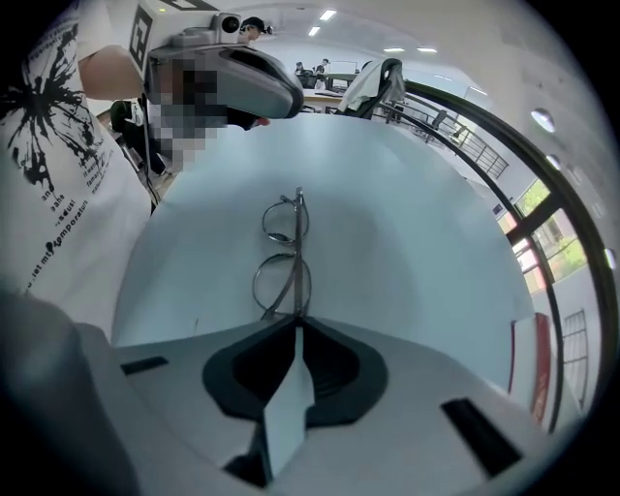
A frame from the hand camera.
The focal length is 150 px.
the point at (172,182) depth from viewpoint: 0.226 meters
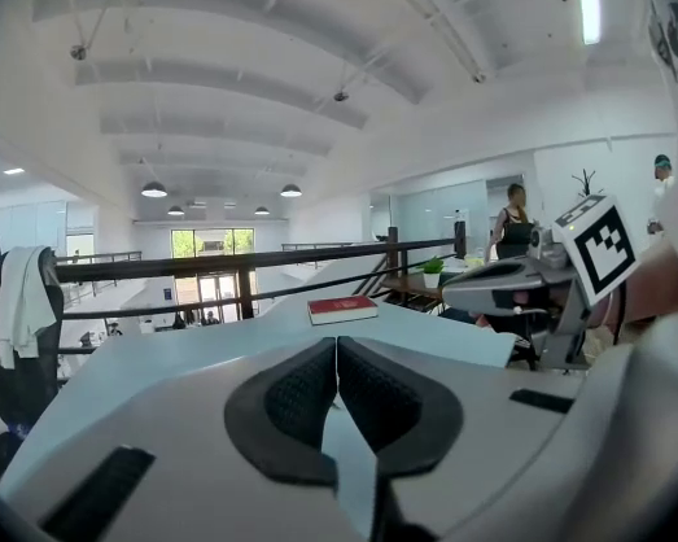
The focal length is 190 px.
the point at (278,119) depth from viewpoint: 3.384 meters
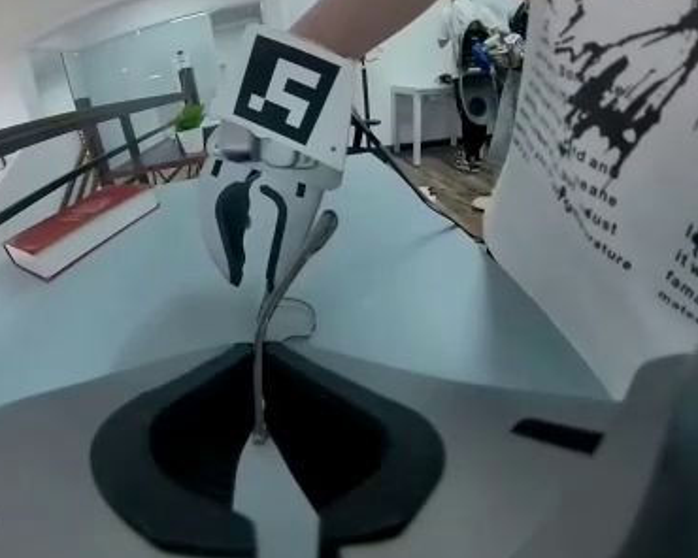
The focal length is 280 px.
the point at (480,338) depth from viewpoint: 0.257 meters
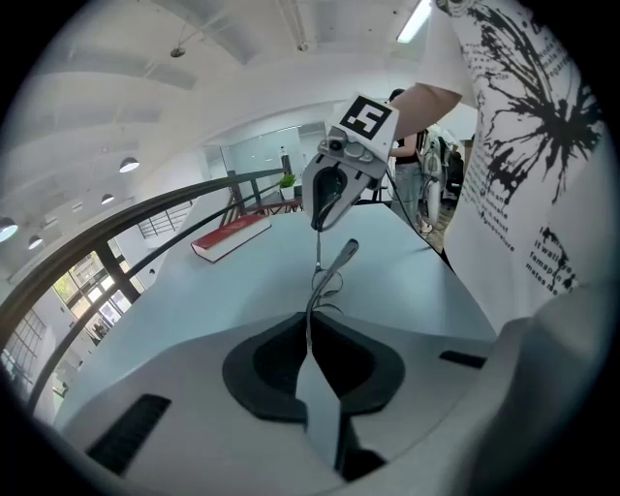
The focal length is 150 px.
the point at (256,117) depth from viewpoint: 2.571 meters
